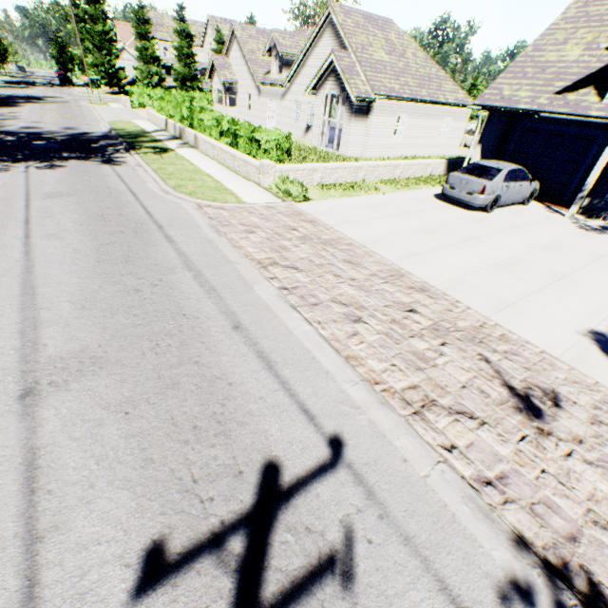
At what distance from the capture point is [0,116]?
20375mm

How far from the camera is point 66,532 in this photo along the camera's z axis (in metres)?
2.61

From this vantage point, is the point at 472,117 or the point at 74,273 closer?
the point at 74,273

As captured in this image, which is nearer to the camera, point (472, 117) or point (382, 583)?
point (382, 583)

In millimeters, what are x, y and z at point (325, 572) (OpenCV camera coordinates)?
(178, 2240, 2537)

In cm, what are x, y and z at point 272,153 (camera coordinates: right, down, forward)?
(-126, -596, 1202)

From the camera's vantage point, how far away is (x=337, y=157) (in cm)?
1903

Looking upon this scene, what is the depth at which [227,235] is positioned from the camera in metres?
7.92

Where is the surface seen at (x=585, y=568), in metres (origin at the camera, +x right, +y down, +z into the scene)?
(2.51, 2.36, 2.71)

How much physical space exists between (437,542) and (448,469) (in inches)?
30.0

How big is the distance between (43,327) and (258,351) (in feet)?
10.8

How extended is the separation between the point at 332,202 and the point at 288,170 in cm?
239

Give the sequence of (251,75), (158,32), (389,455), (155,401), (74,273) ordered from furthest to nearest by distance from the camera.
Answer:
(158,32)
(251,75)
(74,273)
(155,401)
(389,455)

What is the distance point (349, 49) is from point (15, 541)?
950 inches

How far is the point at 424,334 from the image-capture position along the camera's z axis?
5184 mm

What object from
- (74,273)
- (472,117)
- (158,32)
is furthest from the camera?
(158,32)

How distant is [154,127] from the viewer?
2188 cm

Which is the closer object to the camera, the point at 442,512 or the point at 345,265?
the point at 442,512

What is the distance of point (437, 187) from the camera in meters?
14.8

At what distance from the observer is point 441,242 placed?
8.88 metres

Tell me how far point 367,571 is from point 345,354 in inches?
101

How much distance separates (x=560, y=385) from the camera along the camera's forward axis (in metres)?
4.55

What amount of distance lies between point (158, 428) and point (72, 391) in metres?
1.27
